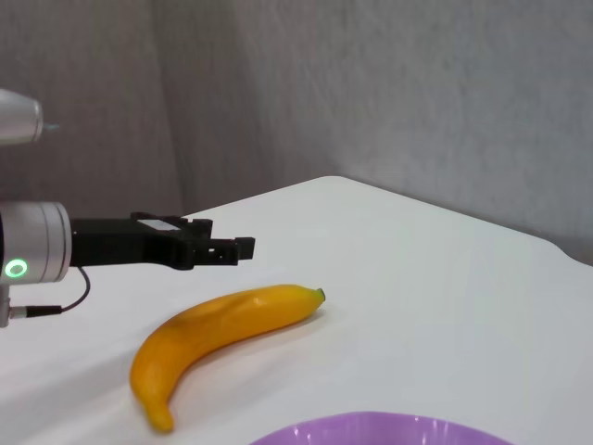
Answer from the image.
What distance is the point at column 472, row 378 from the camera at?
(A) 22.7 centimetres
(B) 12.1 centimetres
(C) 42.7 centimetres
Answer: C
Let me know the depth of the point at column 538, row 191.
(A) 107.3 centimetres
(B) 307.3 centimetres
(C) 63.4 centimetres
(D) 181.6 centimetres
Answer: C
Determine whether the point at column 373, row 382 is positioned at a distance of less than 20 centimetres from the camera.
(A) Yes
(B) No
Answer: B
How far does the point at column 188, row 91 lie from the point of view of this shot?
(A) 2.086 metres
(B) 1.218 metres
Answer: B
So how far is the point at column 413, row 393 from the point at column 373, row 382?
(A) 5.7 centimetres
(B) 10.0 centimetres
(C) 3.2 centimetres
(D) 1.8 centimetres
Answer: C
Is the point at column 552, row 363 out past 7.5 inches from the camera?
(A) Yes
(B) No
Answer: A
